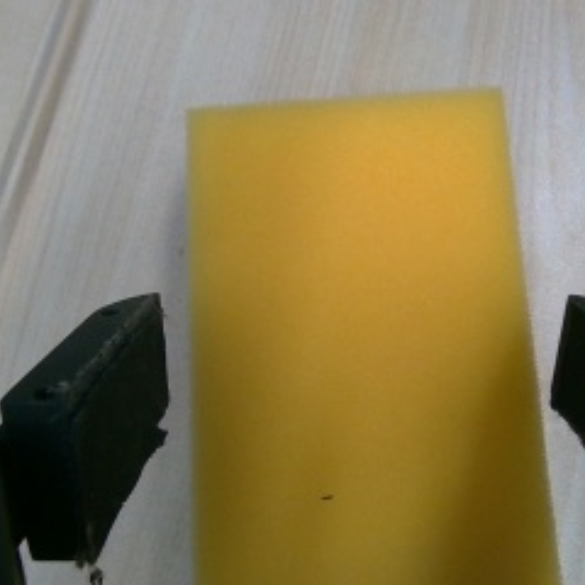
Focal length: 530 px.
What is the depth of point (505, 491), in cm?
10.0
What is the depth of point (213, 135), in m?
0.114
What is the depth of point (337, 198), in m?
0.110
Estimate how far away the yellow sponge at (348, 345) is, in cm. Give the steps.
Actual span ≈ 6.7 cm
Opposite edges: (192, 353), (528, 337)
Apparent span = √((528 - 192)² + (353 - 337)²) = 336 px
Distance = focal length × actual span / apparent span = 530 × 6.7 / 336 = 10.6 cm
